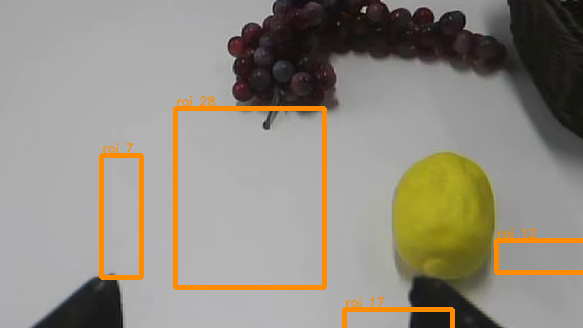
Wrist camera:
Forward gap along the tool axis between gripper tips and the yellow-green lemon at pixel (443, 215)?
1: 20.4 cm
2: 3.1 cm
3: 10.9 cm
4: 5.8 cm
1

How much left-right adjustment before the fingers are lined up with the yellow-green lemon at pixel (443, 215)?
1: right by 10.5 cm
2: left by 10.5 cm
1

